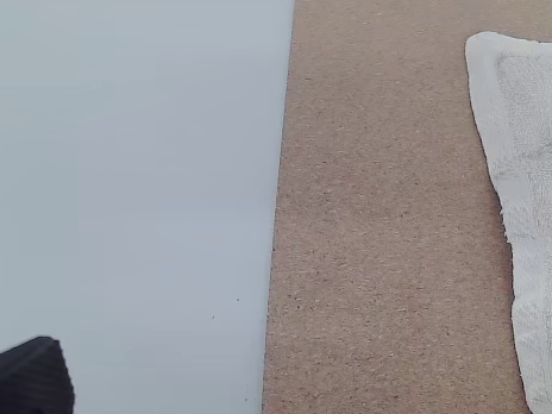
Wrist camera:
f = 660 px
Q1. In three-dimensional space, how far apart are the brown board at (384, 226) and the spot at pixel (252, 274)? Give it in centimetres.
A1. Measured point to point, the brown board at (384, 226) and the spot at pixel (252, 274) are 7.0 cm apart.

